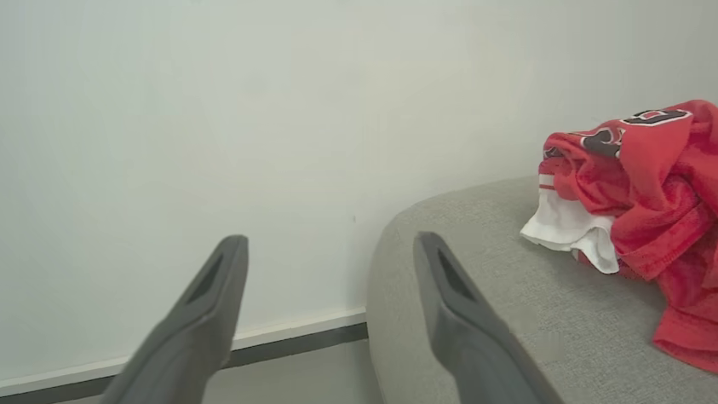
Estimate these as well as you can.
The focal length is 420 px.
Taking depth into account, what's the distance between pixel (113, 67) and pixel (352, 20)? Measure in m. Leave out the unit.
0.288

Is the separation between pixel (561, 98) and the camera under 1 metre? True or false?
True.

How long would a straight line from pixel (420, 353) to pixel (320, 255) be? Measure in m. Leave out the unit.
0.318

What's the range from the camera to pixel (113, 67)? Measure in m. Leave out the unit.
0.489

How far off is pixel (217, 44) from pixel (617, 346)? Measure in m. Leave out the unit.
0.498

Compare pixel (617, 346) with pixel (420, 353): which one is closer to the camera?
pixel (617, 346)

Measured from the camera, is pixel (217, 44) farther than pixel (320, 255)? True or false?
False.

